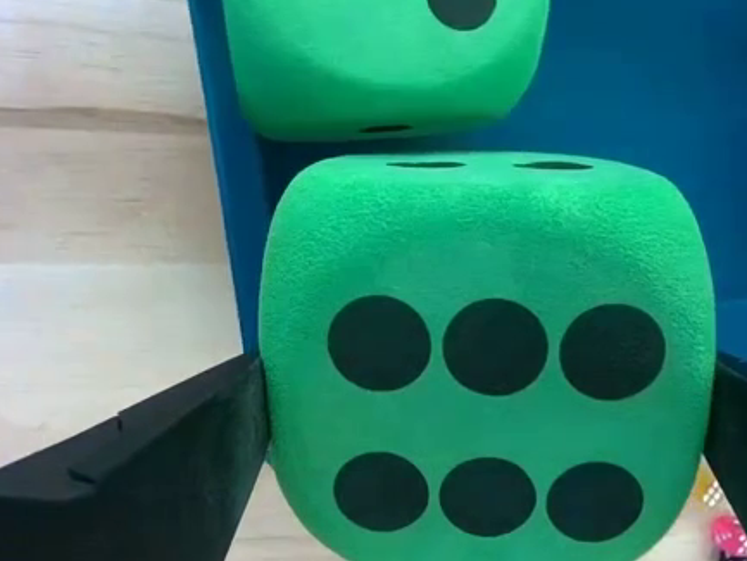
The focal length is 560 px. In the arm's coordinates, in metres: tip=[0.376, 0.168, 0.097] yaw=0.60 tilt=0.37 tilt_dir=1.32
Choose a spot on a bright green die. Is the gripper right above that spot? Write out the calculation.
Bright green die: pixel (489, 392)
Spot straight below the gripper: (484, 366)
Error right in the picture ≈ -0.006 m
Error up in the picture ≈ 0.000 m
Picture right, in the arm's axes = (cos(yaw), sin(yaw)) = (cos(0.60), sin(0.60)) = (0.825, 0.565)
Picture up, in the arm's axes = (-sin(yaw), cos(yaw)) = (-0.565, 0.825)
Move = error right × picture right + error up × picture up = -0.006 × (0.825, 0.565) + 0.000 × (-0.565, 0.825) = (-0.005, -0.003) m
New position = tip + move = (0.376, 0.168) + (-0.005, -0.003) = (0.371, 0.165) m
Distance to move = √((-0.005)² + (-0.003)²) = 0.006 m
Lined up (within 0.02 m)? 0.006 < 0.02, so yes
